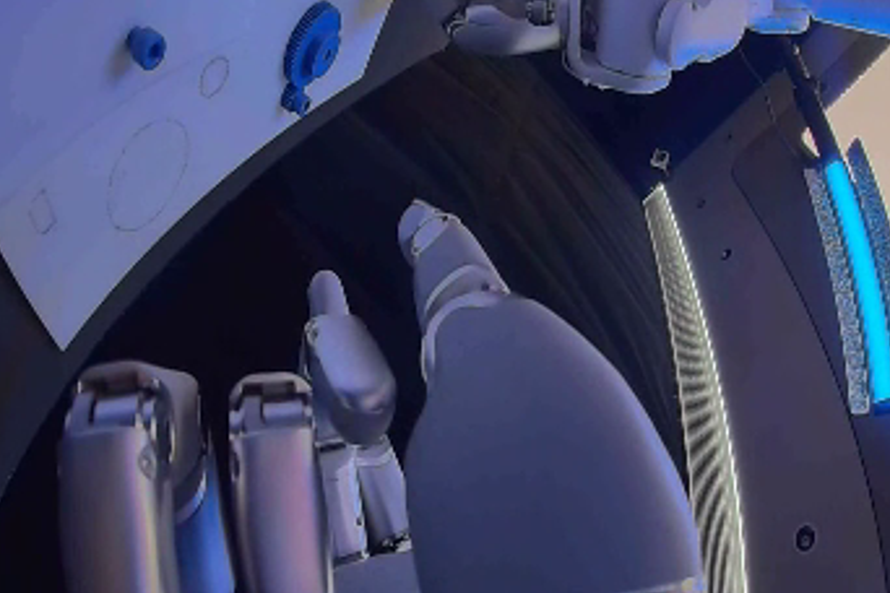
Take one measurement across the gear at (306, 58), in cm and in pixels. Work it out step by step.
Physical size ≈ 7.5 cm
Edge pixels: (284, 104), (333, 7)
Size in pixels = sqrt((333 - 284)^2 + (104 - 7)^2) = 109 px
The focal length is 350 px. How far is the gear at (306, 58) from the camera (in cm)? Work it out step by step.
Distance = focal length * physical size / size in pixels = 350 * 7.5 / 109 = 24.1 cm
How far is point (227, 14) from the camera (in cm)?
14.3
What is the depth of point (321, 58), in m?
0.24
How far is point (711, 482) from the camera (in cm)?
125.4
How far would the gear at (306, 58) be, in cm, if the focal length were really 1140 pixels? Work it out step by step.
Distance = focal length * physical size / size in pixels = 1140 * 7.5 / 109 = 78.4 cm
